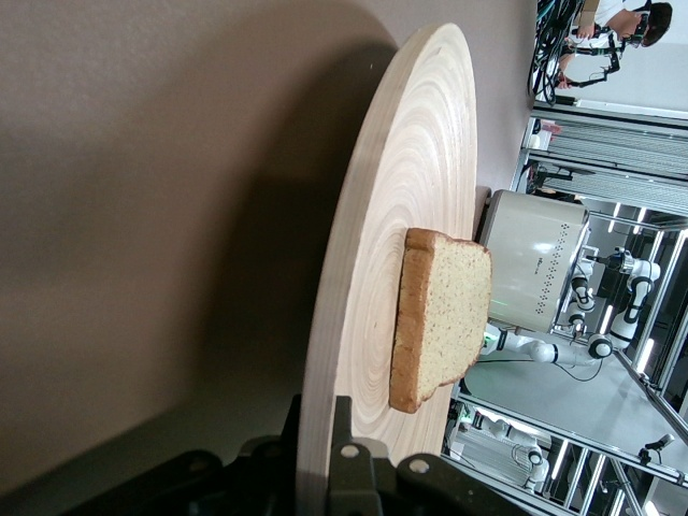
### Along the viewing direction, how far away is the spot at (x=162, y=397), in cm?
12.2 centimeters

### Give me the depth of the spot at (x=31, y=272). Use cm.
7.9 centimeters

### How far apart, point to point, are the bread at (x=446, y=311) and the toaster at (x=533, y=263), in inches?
22.2 inches

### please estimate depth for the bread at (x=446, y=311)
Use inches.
10.4 inches

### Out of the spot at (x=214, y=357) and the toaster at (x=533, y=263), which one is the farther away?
the toaster at (x=533, y=263)

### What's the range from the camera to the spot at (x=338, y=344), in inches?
4.1 inches

